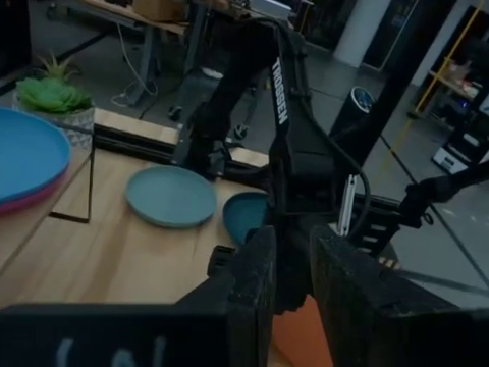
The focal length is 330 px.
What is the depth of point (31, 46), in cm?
275.5
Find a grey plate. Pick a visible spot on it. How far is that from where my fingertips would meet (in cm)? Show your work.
Where the fingertips would meet: pixel (297, 244), depth ≈ 11.0 cm
Grey plate: pixel (170, 197), depth ≈ 69.4 cm
Ahead = object depth - fingertip depth = 69.4 - 11.0 = 58.4 cm
Right of the fingertips ≈ -21.3 cm
Down from the fingertips ≈ 0.3 cm
Total distance = √(ahead² + right² + down²) = √(58.4² + (-21.3)² + 0.3²) = 62.2 cm
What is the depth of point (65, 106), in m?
0.579
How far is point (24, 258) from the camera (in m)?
0.475
